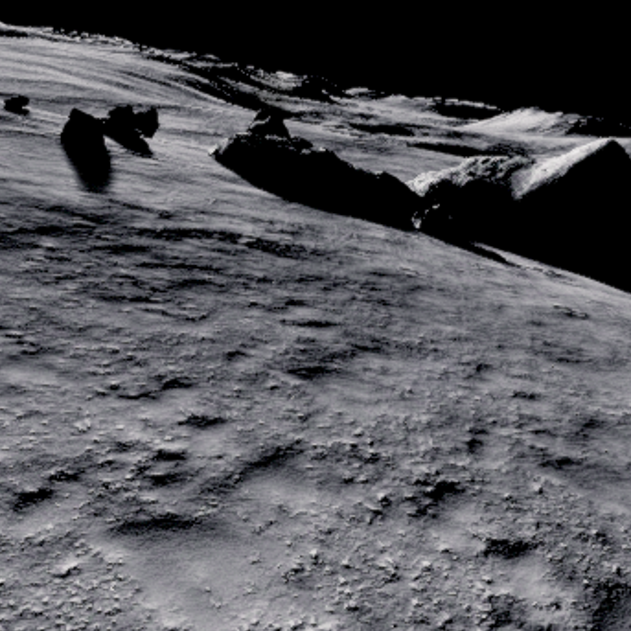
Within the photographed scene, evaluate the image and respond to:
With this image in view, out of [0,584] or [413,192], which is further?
[413,192]

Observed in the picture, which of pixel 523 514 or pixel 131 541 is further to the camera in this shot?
pixel 523 514

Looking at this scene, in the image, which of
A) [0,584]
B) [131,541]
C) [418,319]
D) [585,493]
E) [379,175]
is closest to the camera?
[0,584]

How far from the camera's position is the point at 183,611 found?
5877 mm

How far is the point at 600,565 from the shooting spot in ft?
24.0

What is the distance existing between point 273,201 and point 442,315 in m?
9.42

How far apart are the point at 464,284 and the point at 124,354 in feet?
32.7

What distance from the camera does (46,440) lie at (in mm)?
7638

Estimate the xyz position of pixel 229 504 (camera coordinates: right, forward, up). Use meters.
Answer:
(-0.96, 7.19, -2.05)

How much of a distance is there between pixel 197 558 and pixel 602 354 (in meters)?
10.5

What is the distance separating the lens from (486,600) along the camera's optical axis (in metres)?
6.58

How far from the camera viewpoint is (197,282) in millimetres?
12927

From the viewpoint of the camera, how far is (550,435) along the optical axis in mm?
9778

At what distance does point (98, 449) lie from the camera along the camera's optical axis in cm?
765

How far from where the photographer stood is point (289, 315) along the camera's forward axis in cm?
1222

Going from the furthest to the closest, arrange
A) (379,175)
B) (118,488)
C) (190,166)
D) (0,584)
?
(379,175) > (190,166) > (118,488) > (0,584)

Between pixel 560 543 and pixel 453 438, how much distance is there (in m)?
2.08

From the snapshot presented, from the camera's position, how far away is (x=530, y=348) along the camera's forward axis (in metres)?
13.0

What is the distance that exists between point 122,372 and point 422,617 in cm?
537

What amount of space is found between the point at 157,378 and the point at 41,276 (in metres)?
4.21

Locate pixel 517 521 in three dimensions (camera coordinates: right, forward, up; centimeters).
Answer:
(254, 777, -247)

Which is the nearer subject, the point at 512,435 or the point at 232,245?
the point at 512,435

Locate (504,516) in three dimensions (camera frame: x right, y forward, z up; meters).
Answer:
(2.39, 7.82, -2.42)
